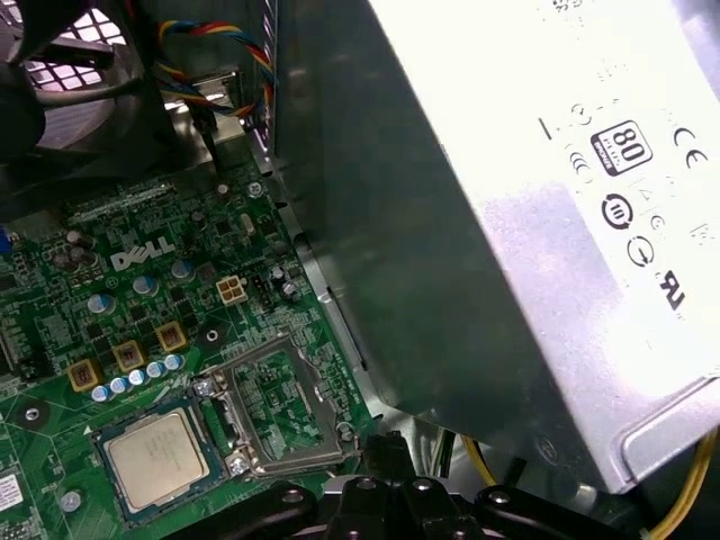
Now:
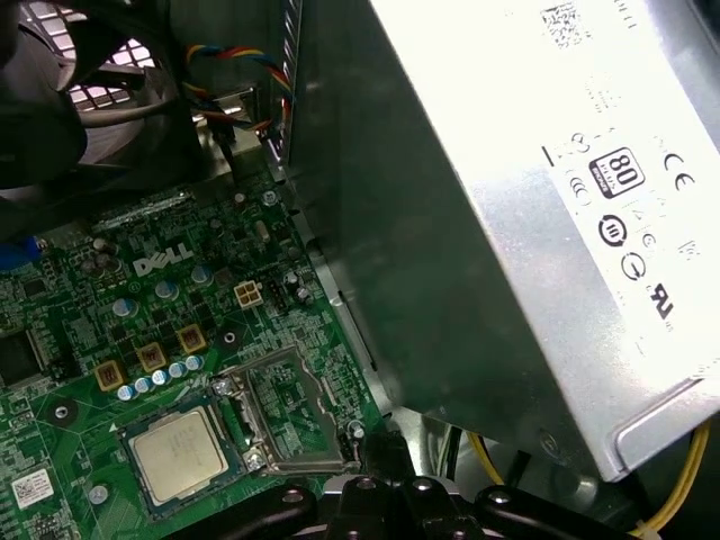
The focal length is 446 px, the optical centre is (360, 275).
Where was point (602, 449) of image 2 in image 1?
[606, 456]
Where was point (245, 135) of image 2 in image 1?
[227, 121]
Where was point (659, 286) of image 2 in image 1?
[669, 273]
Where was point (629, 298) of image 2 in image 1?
[636, 287]
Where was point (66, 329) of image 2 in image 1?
[39, 326]
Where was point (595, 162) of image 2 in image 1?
[598, 136]
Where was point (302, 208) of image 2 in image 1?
[289, 201]
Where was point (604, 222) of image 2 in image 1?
[608, 202]
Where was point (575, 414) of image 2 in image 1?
[576, 417]
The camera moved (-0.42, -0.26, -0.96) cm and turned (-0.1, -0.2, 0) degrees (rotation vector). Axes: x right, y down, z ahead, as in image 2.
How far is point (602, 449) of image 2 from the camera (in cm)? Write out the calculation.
In image 1: (606, 456)
Lens distortion: small
Corrected for the turn = (606, 456) rotated by (0.1, 0.2, 0) degrees = (608, 455)
Disparity in x = 608 - 602 = 6 px, too small to triangulate
Depth ≈ 8.1 cm
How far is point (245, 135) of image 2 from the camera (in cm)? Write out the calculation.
In image 1: (227, 121)
Lens distortion: small
Corrected for the turn = (227, 121) rotated by (0.1, 0.2, 0) degrees = (229, 120)
Disparity in x = 229 - 245 = -16 px
Pixels from centre = 229 - 360 = -131 px
Depth = (focal length · move right - pixels from centre · move ahead) / disparity = (446 · (-0.42) - (-131) · (-0.96)) / (-16) = (-187.32 - 125.76) / (-16) = -313.08 / (-16) = 19.6 cm
